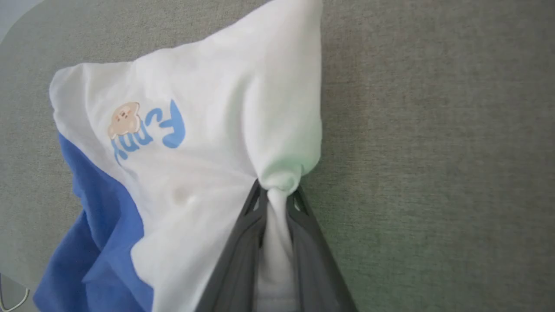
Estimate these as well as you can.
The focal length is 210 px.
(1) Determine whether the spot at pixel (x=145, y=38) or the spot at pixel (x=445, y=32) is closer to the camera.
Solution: spot at pixel (x=445, y=32)
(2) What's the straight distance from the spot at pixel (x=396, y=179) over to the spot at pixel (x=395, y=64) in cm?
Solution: 6.7
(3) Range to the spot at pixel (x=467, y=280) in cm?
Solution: 9.6
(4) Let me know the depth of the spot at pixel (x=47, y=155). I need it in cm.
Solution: 20.1
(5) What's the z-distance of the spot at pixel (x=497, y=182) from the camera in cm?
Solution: 9.8
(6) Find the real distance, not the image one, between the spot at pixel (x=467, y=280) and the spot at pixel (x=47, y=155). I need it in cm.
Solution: 34.0
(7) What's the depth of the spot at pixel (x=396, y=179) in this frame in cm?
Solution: 10.9
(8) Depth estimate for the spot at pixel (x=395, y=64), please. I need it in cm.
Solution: 12.2
